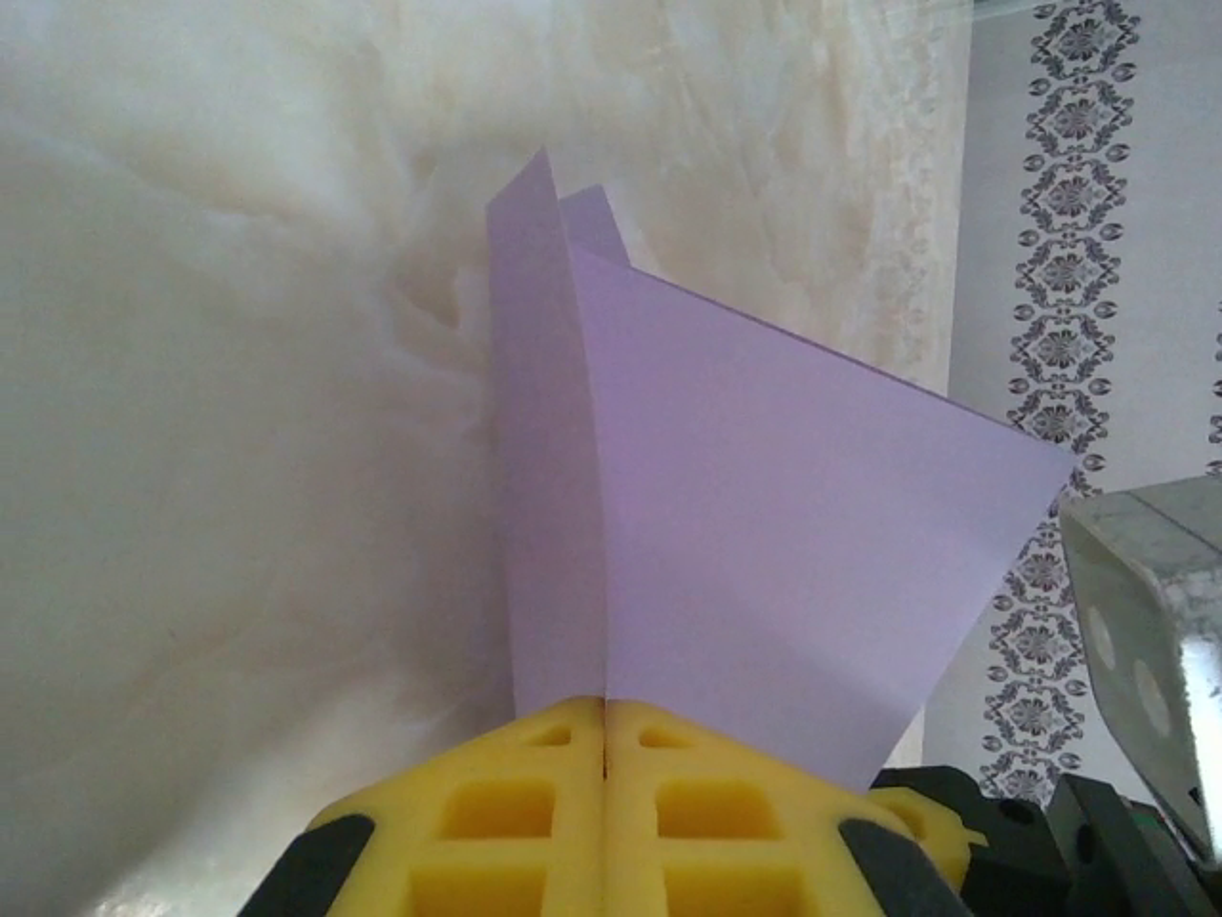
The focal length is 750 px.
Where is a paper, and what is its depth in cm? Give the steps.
Pixel: (760, 533)
Opposite edges: (498, 414), (944, 669)
Size in the image = √((944 - 498)² + (669 - 414)²) = 514 px
Real size ≈ 7.8 cm
Depth = focal length × real size / size in the image = 750 × 7.8 / 514 = 11.4 cm
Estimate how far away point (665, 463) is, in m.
0.107
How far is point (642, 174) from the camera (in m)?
0.161
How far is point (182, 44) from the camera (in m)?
0.078
